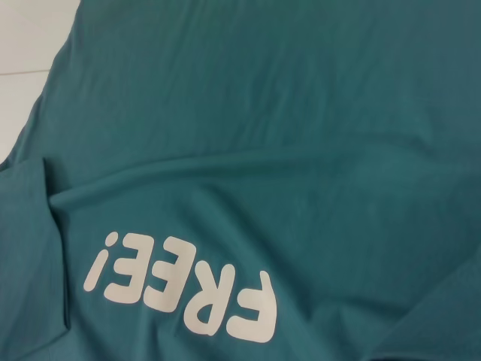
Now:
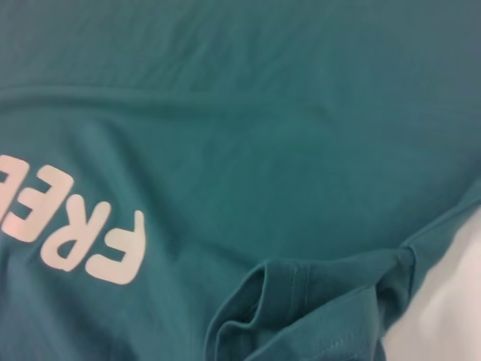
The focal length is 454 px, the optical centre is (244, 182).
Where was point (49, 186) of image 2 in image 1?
[177, 257]
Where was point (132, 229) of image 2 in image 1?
[260, 288]
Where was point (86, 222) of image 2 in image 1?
[217, 286]
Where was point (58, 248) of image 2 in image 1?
[198, 314]
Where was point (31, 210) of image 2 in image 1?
[166, 281]
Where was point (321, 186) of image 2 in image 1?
[437, 219]
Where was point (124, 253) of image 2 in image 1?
[258, 311]
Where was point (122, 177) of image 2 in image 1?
[238, 238]
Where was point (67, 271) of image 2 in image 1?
[211, 335]
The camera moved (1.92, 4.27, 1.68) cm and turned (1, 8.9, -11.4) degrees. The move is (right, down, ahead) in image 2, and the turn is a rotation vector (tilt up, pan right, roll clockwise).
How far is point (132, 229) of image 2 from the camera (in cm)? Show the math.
Match in image 1: (260, 288)
Lens distortion: small
Corrected for the turn = (260, 288) rotated by (-1, -8.9, 11.4) degrees = (167, 292)
Shift in y = 292 - 229 = 63 px
Pixels from centre = 292 - 182 = 110 px
Depth = (focal length * move down - pixels from centre * move ahead) / shift = (454 * 4.27 - 110 * 1.68) / 63 = (1938.58 - 184.8) / 63 = 1753.78 / 63 = 27.8 cm
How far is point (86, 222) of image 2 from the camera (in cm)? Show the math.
Match in image 1: (217, 286)
Lens distortion: small
Corrected for the turn = (217, 286) rotated by (-1, -8.9, 11.4) degrees = (124, 282)
Shift in y = 282 - 222 = 60 px
Pixels from centre = 282 - 182 = 100 px
Depth = (focal length * move down - pixels from centre * move ahead) / shift = (454 * 4.27 - 100 * 1.68) / 60 = (1938.58 - 168) / 60 = 1770.58 / 60 = 29.5 cm
